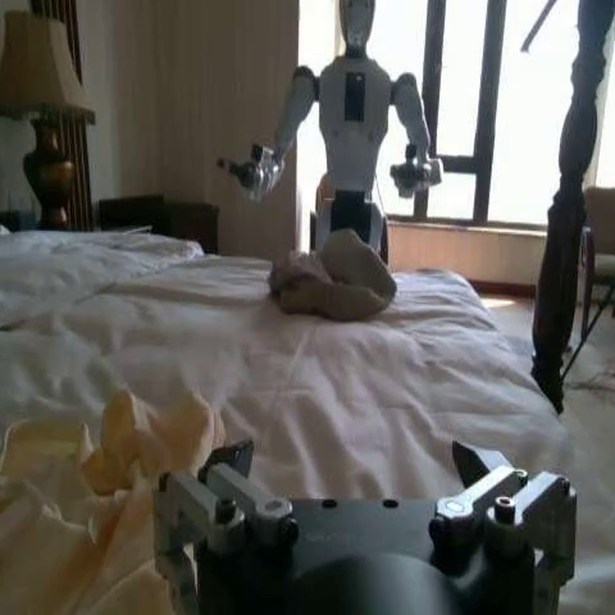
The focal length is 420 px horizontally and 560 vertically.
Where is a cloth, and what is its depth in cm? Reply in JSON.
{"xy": [322, 281], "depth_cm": 101.5}
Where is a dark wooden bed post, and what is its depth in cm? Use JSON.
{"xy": [556, 300], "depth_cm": 106.3}
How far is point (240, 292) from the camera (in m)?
1.148
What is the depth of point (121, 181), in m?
2.904
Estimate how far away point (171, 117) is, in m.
3.305
